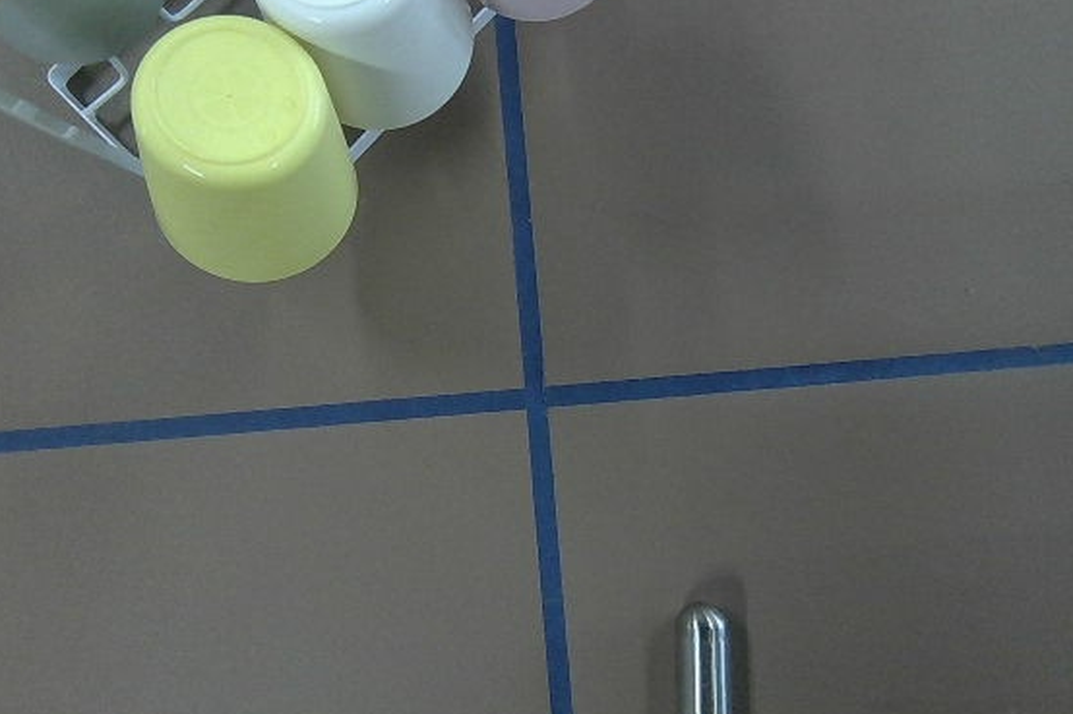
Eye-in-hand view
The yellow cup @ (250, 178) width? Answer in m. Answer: ~0.061 metres
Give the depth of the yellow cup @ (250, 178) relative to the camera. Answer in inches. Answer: ~10.8 inches
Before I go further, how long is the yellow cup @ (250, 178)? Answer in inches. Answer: ~3.7 inches
